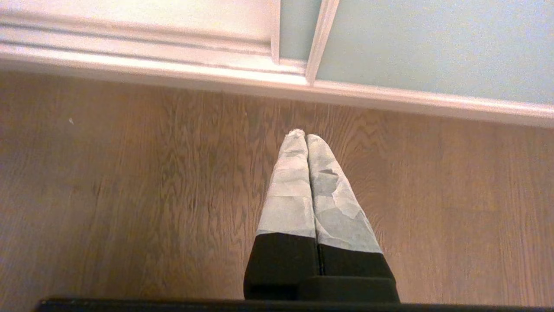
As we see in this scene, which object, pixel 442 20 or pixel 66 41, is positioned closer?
pixel 442 20

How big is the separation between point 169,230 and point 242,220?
158 millimetres

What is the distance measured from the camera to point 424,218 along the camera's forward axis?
62.3 centimetres

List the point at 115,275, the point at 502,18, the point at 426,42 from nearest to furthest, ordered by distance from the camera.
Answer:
the point at 502,18
the point at 426,42
the point at 115,275

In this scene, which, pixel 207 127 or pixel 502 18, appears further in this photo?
pixel 207 127

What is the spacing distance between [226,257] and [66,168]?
40.5 centimetres

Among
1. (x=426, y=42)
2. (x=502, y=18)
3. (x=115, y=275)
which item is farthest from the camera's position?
(x=115, y=275)

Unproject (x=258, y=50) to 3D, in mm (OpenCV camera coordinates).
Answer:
(-43, -230, 601)

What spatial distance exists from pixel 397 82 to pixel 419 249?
0.363 metres

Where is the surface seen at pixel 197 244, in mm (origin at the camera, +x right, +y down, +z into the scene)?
(-174, 185, 594)

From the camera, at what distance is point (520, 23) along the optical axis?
37.6 cm

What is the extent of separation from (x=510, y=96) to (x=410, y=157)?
22.4 cm

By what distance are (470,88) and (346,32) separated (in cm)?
30.9

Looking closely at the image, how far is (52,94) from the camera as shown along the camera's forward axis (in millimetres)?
641

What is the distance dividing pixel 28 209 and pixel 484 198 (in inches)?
39.81

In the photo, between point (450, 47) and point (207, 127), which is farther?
point (207, 127)

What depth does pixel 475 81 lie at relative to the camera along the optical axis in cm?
52.0

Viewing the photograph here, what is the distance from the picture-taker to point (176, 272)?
584 millimetres

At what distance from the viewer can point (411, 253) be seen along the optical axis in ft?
2.000

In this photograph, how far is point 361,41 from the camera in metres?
0.433

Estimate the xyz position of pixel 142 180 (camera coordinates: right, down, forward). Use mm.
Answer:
(-301, 51, 614)

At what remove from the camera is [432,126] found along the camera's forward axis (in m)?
0.654

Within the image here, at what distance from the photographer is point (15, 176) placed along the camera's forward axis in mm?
606
